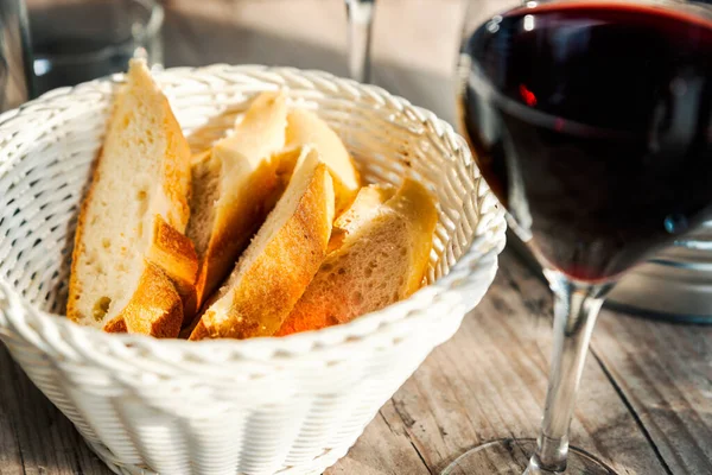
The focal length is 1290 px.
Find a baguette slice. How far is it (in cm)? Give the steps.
Location: (135, 220)
Opposite edges: (126, 329), (145, 65)
Apparent span = sqrt((145 - 126)**2 + (329 - 65)**2) = 265 px
Physical span ~ 10.5 cm
Distance from the camera = focal length * physical span / apparent span = 1290 * 10.5 / 265 = 51.1 cm
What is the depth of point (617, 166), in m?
0.378
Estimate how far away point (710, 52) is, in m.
0.400
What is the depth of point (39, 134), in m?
0.518
